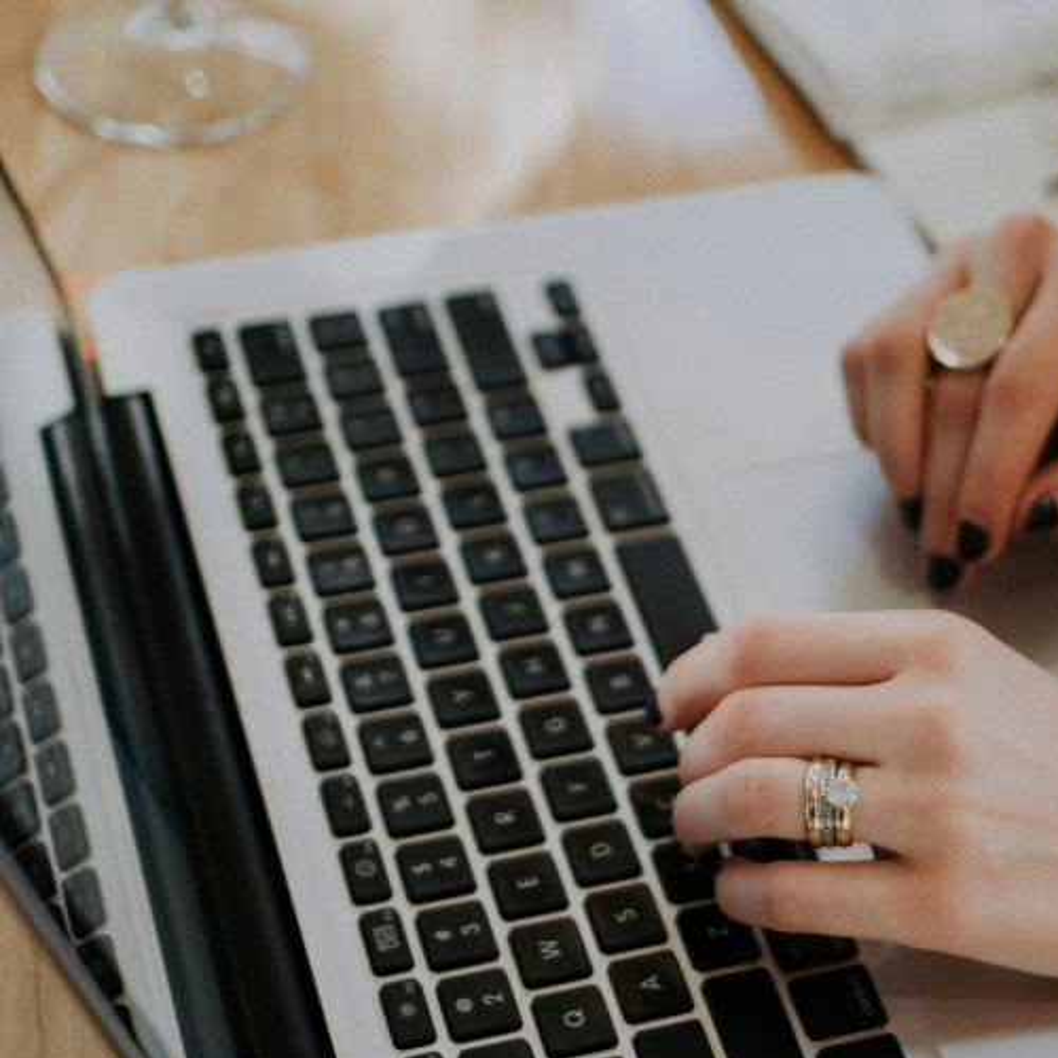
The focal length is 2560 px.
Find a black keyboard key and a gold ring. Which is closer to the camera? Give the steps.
Black keyboard key: pixel (762, 1050), depth ≈ 57.9 cm
Gold ring: pixel (968, 329), depth ≈ 67.9 cm
Depths: 57.9 < 67.9
Closer to the camera: black keyboard key
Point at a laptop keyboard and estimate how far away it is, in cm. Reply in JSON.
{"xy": [517, 750], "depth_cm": 62.4}
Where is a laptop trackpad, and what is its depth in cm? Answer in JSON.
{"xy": [879, 566], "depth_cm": 68.5}
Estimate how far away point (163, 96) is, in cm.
78.7
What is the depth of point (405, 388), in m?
0.693
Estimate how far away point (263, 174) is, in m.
0.771
